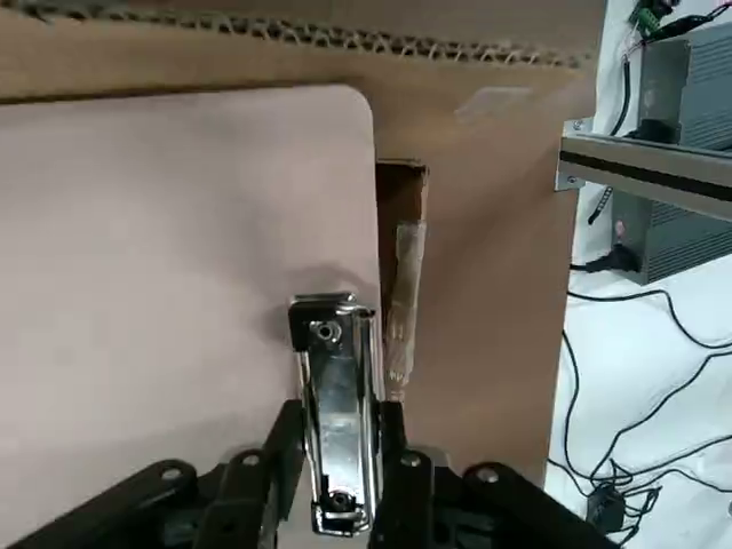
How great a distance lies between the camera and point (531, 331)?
579 millimetres

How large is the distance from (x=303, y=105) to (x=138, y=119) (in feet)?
0.16

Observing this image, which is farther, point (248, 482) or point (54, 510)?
point (54, 510)

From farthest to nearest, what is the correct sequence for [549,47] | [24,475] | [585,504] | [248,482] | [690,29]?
[585,504], [690,29], [549,47], [24,475], [248,482]

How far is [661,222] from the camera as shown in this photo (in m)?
0.50

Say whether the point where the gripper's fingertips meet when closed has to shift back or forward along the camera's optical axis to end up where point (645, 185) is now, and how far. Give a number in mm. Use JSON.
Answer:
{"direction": "forward", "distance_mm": 224}

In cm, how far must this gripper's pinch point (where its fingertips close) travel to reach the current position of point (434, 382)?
42.7

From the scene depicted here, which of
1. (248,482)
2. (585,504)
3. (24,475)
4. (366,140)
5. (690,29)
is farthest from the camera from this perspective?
(585,504)

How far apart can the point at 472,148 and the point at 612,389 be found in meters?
0.46

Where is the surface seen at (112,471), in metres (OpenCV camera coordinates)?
(-0.093, 0.069, 0.160)

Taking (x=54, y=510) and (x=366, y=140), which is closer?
(x=366, y=140)

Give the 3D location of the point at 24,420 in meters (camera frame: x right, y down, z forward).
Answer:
(-0.119, 0.048, 0.152)

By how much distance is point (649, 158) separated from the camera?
37.6cm

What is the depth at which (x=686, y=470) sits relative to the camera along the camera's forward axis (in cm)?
82.8

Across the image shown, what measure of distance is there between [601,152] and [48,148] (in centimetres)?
44.3

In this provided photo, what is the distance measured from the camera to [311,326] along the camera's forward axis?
133 millimetres

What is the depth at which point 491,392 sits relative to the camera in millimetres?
602

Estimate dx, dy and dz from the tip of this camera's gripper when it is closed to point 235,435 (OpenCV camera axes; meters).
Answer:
(-0.039, 0.004, 0.002)

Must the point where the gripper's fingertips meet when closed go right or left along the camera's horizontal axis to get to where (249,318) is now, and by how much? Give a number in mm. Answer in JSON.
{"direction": "left", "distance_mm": 30}

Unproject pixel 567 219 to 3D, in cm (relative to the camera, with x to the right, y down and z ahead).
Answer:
(23.7, -7.3, 52.5)

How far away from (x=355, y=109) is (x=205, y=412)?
0.11m

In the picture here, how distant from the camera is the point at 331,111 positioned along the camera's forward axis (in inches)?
5.08

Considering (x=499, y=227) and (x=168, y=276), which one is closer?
(x=168, y=276)

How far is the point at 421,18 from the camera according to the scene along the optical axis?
1.287ft

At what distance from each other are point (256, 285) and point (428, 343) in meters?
0.42

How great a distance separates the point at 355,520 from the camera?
15.4cm

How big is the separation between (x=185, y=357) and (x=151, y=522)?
59 millimetres
